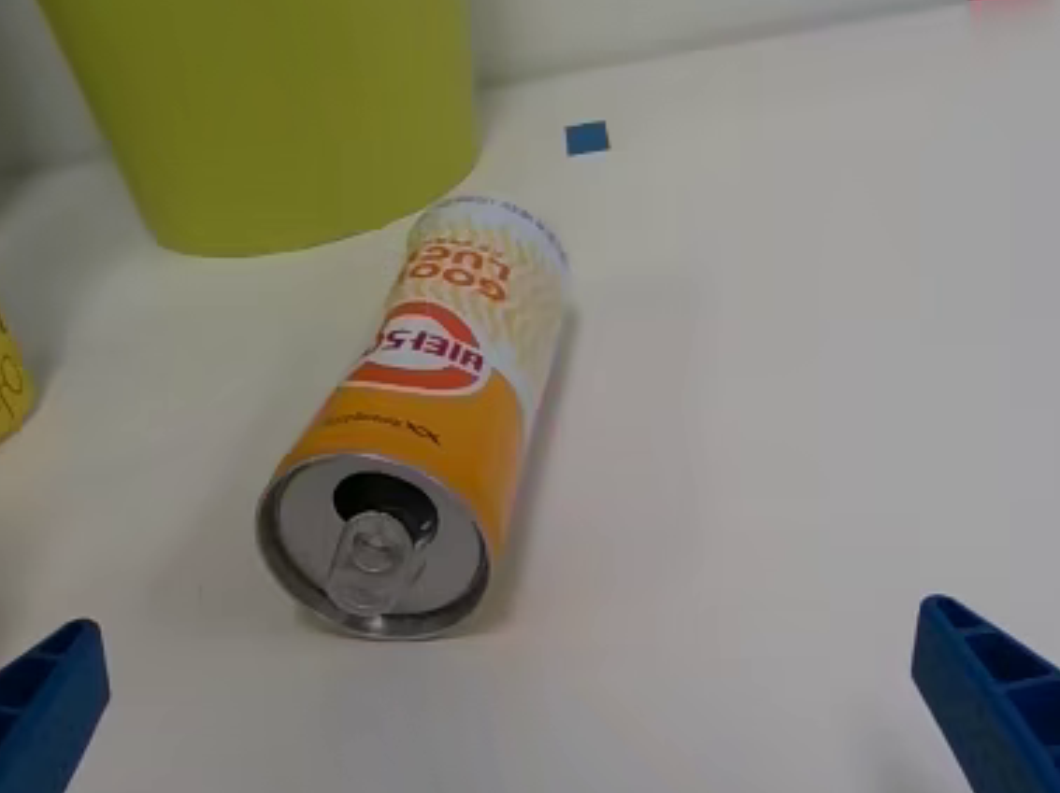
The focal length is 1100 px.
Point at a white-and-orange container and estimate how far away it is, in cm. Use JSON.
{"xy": [405, 497], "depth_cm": 23.1}
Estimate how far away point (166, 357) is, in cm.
38.5
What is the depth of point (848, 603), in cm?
23.2
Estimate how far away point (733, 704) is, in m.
0.21
